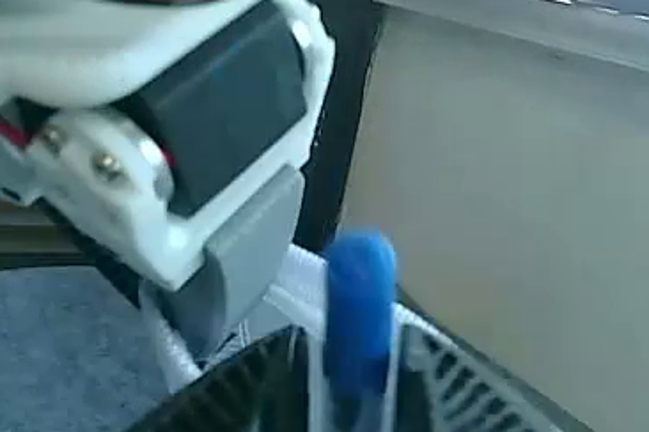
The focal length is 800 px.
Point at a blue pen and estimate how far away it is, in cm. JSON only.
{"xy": [360, 257], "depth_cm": 12.1}
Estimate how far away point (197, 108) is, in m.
0.120
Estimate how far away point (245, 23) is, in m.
0.125
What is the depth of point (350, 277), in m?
0.121
